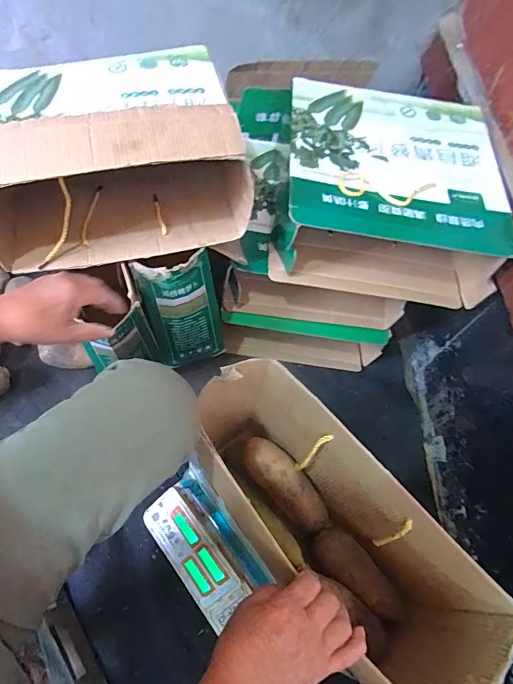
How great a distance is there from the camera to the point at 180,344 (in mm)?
756

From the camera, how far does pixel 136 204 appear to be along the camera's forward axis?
0.66m

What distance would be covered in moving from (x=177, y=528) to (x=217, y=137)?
0.60m

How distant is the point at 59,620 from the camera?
22.20 inches

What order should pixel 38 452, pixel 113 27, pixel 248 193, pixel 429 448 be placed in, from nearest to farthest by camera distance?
pixel 38 452 → pixel 248 193 → pixel 429 448 → pixel 113 27

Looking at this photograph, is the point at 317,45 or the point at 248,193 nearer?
the point at 248,193

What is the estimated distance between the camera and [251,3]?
3.221 feet

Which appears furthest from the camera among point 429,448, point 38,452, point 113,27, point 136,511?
point 113,27

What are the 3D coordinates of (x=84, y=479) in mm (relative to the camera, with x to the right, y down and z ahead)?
(-145, 116, 306)

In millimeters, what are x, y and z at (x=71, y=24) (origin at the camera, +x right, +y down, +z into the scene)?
(-466, -770, 991)

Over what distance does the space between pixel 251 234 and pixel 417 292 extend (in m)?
0.31

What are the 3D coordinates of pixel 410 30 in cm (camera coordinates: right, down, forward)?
(32.4, -68.9, 104.1)

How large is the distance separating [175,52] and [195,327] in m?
0.42

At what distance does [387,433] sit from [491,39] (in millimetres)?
767

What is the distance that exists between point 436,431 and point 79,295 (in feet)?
2.44

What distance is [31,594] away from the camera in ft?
1.06

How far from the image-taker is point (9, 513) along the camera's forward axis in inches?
11.53

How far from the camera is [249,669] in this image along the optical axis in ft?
1.02

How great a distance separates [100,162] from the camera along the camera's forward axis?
1.541 feet

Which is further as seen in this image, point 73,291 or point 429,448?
point 429,448

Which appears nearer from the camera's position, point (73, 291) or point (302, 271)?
point (73, 291)

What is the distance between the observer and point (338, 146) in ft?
2.33

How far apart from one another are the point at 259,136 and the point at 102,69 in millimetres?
414
